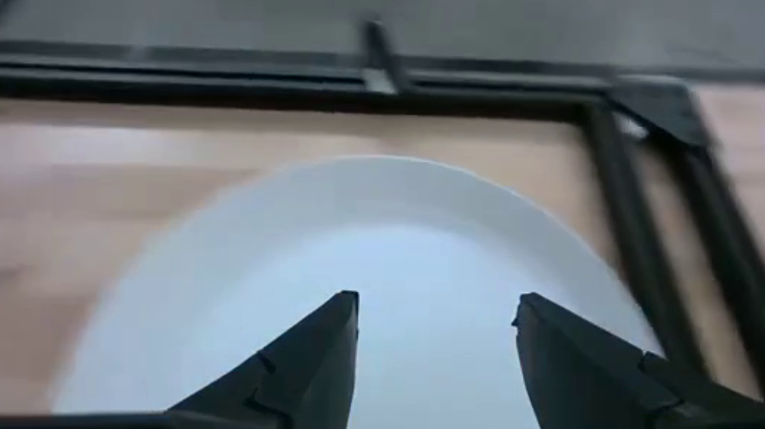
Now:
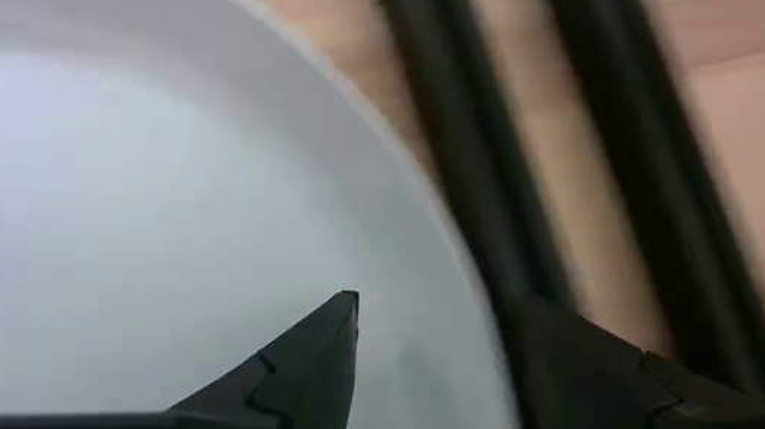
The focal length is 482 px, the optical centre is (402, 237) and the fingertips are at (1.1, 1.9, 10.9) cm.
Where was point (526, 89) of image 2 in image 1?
[693, 288]
